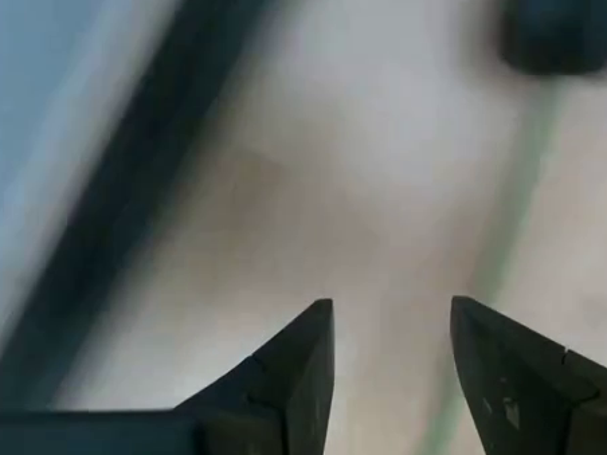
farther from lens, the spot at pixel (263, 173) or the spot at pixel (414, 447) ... The spot at pixel (414, 447)
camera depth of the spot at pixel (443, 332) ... 0.127 m
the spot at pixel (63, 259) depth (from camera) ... 0.116 m
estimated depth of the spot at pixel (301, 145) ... 0.114 m
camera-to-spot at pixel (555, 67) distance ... 0.113 m
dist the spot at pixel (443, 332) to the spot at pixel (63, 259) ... 0.106 m
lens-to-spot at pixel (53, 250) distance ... 0.116 m
